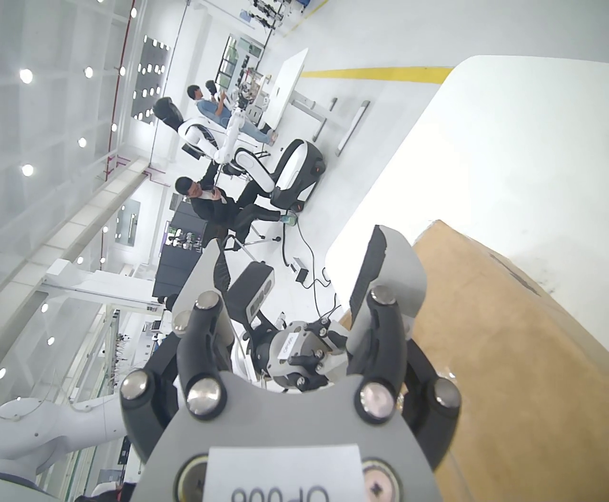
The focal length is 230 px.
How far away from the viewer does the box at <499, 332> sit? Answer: Roughly 0.5 feet.
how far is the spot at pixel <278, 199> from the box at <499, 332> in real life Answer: Roughly 6.9 feet.
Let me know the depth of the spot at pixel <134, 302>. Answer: Roughly 15.7 feet.
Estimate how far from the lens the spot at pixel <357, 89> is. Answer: Roughly 6.7 feet.
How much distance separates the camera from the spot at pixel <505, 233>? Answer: Roughly 1.0 feet.
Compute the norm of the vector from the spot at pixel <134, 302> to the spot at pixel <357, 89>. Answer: Roughly 18.4 feet.
